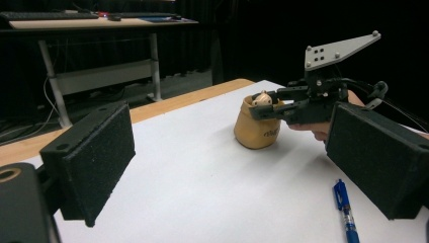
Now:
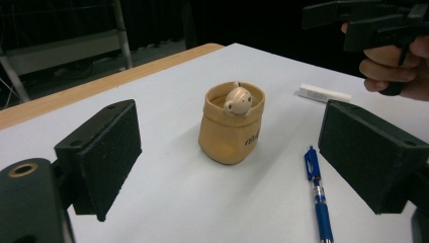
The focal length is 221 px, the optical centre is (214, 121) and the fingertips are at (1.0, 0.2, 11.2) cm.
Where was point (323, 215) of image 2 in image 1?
[354, 241]
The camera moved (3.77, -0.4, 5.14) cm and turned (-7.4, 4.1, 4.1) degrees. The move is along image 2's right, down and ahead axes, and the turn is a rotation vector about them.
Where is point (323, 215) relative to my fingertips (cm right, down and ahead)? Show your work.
In image 1: (354, 241)
Lens distortion: small
With the camera's turn undone = (354, 241) rotated by (7.4, -4.1, -4.1) degrees = (332, 194)
Disparity in y = 194 - 215 = -21 px
Pixels from centre = 194 - 121 = 73 px
Depth = (focal length · move down - pixels from centre · move ahead) / disparity = (221 · (-0.4) - 73 · 5.14) / (-21) = (-88.4 - 375.22) / (-21) = -463.62 / (-21) = 22.1 cm
Right of the camera ≈ 11.1 cm
Down from the camera ≈ 9.4 cm
Offset = (right, down, depth) - fingertips = (11.1, 9.4, 22.1) - (1.0, 0.2, 11.2) = (10.1, 9.2, 10.9) cm
Between the fingers? no
